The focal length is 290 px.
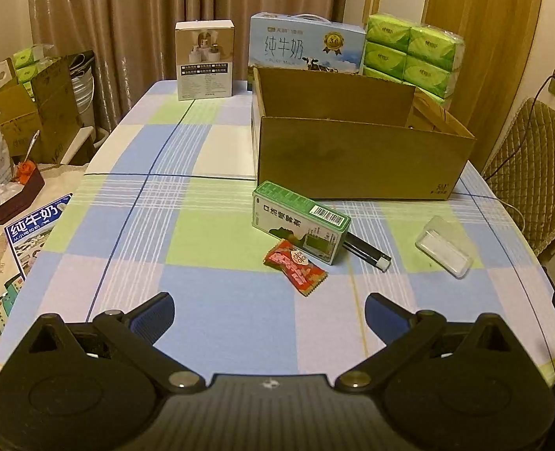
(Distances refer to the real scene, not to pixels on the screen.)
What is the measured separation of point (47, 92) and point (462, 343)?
1.342 meters

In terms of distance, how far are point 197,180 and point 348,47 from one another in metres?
0.471

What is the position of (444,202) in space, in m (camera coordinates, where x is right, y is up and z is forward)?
(0.295, 0.040, 0.456)

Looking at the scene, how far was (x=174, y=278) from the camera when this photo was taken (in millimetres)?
309

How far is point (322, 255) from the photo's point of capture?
0.338 metres

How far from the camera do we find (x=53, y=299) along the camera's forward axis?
260 millimetres

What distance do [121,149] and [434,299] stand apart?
22.06 inches

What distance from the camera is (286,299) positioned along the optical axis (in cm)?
30.5

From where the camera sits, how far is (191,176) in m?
0.440

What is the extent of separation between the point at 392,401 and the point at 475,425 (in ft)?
0.066

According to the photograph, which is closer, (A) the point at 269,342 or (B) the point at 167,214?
(A) the point at 269,342

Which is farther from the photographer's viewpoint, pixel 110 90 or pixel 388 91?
pixel 110 90

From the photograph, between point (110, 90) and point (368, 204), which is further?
point (110, 90)

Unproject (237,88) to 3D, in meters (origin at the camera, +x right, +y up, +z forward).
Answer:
(-0.104, 0.359, 0.706)

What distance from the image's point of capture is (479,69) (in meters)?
0.702

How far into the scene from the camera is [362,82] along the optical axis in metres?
0.496

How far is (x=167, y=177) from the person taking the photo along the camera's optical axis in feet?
1.424
